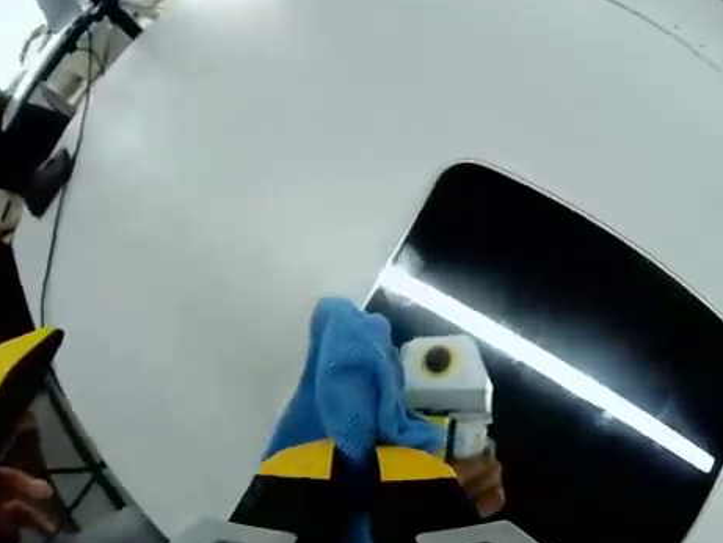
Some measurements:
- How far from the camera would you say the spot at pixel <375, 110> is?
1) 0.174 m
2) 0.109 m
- 1
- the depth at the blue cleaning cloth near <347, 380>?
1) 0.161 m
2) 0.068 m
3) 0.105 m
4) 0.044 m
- 3
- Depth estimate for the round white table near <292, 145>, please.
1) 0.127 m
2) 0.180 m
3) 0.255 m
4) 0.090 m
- 2
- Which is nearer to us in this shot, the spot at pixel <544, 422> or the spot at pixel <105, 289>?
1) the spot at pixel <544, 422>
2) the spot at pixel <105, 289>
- 1
